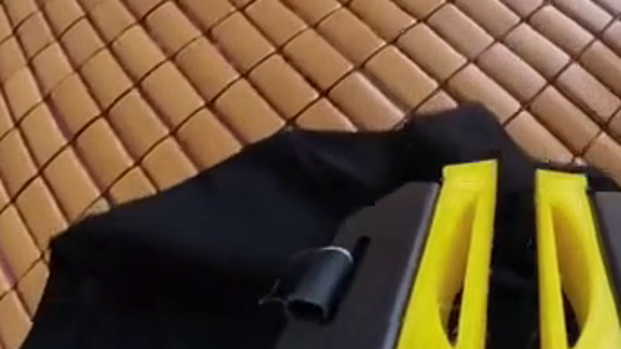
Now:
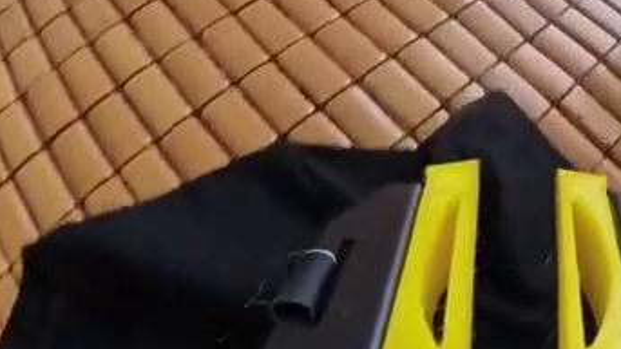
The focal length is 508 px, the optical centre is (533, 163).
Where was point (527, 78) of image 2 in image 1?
[524, 57]
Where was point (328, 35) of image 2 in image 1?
[331, 24]
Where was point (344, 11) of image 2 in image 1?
[346, 1]
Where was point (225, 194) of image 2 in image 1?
[236, 183]
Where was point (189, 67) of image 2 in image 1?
[200, 62]
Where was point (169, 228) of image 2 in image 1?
[187, 216]
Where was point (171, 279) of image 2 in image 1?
[188, 259]
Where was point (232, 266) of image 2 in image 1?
[244, 245]
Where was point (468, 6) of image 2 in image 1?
out of view
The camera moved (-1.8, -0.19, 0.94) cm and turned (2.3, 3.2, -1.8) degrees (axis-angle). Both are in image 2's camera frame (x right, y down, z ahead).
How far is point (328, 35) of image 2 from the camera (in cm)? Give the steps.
Match in image 1: (331, 24)
Lens distortion: too large to triangulate
Depth by eye ≈ 27.8 cm
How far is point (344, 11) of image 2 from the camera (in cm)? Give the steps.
Match in image 1: (346, 1)
Lens distortion: too large to triangulate
Depth by eye ≈ 28.9 cm
